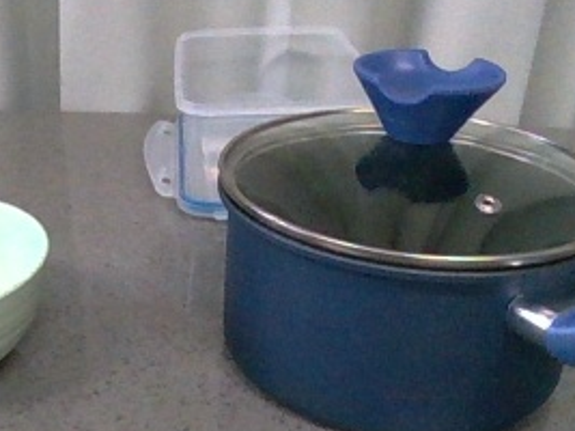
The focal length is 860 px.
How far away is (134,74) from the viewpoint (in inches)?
29.10

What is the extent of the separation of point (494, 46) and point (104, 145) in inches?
12.70

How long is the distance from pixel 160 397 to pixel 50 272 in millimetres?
136

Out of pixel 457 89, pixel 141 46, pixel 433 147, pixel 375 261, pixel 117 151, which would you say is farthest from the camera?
pixel 141 46

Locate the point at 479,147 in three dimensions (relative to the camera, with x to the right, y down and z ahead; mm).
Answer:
(86, -30, 418)

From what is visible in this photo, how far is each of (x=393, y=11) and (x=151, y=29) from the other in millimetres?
198

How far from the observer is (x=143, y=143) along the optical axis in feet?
2.23

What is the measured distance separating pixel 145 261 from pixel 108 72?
0.29m

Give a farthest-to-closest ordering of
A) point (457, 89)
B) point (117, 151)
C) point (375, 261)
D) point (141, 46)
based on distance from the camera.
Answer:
1. point (141, 46)
2. point (117, 151)
3. point (457, 89)
4. point (375, 261)

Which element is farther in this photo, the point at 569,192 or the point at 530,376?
the point at 569,192

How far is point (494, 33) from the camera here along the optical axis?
0.73 m

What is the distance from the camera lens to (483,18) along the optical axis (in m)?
0.73

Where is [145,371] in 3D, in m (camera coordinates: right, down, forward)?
(-0.066, 0.072, 0.391)

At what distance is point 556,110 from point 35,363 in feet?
1.81

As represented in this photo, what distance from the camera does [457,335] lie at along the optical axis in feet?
1.09

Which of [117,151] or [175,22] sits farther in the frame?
[175,22]

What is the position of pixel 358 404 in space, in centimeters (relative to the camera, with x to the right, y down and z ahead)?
(2.9, 7.7, 35.0)

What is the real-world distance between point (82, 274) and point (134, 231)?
0.07 meters

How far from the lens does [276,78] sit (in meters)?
0.74

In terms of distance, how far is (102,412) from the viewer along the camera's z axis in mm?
358

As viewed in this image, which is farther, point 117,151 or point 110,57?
point 110,57

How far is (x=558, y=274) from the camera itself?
33.2 centimetres

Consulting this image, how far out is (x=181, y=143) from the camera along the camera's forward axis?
21.63 inches
